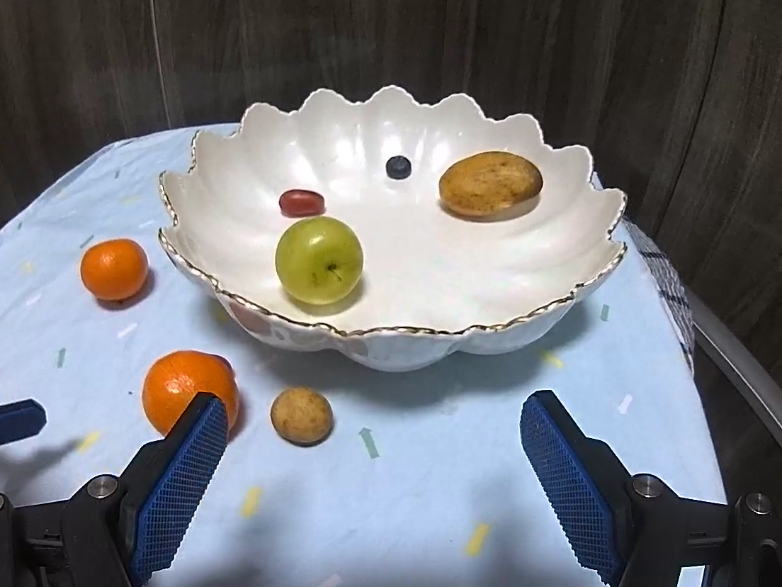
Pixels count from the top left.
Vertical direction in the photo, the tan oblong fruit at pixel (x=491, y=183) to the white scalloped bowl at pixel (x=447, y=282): down.
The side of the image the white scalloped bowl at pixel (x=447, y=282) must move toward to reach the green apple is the left.
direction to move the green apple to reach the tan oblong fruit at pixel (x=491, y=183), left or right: right
